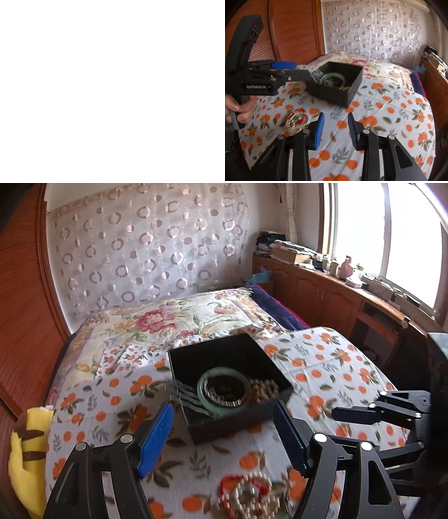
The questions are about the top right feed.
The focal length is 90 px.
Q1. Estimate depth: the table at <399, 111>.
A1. around 0.176 m

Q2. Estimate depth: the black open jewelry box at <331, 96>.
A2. around 0.197 m

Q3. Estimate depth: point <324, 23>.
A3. around 1.661 m

